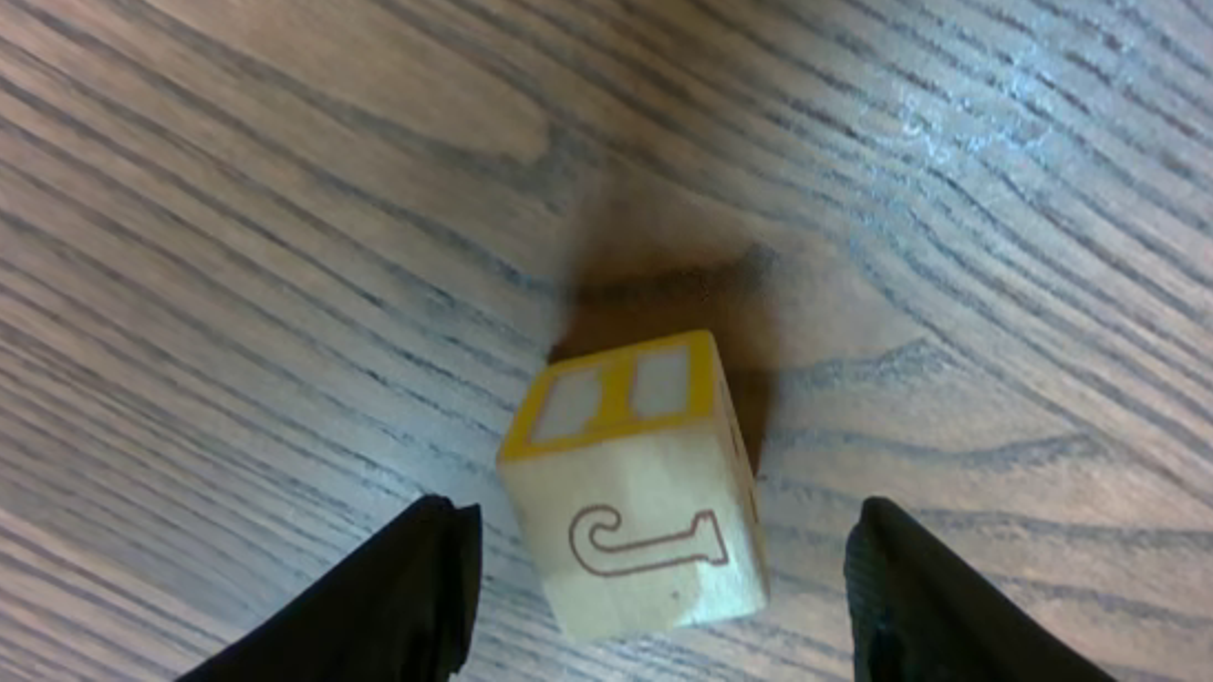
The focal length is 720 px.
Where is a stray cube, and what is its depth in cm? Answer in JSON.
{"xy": [625, 468], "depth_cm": 9.1}
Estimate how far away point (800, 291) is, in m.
0.113
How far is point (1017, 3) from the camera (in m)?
0.098
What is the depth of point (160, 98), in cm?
11.3
